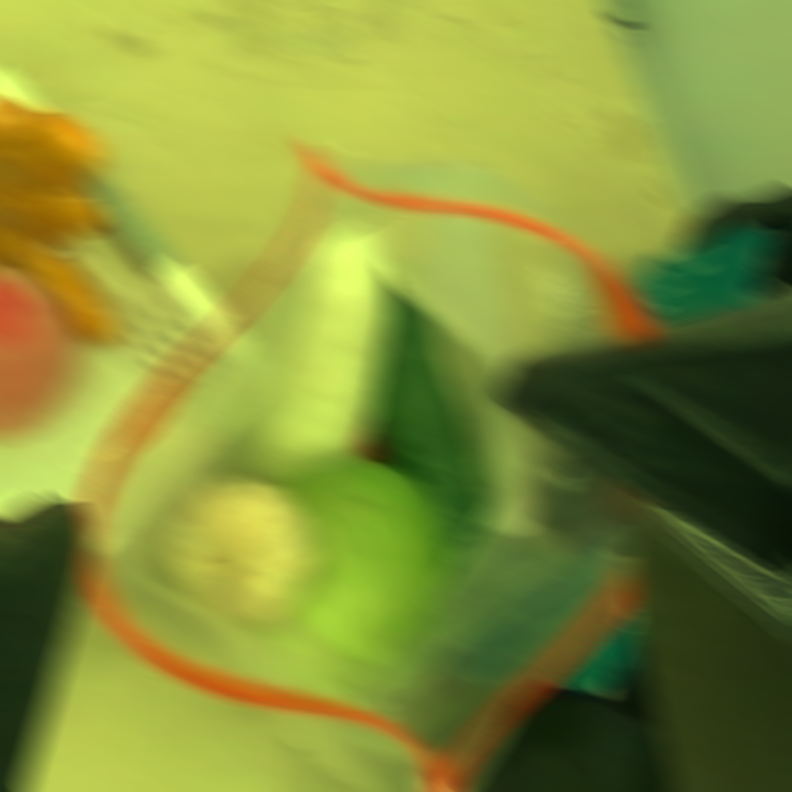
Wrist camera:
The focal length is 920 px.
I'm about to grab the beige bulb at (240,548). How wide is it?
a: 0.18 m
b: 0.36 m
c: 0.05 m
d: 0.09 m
c
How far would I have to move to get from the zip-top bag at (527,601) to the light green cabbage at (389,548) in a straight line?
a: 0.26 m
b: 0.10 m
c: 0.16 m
b
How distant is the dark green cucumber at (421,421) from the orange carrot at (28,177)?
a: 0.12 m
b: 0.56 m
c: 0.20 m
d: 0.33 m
c
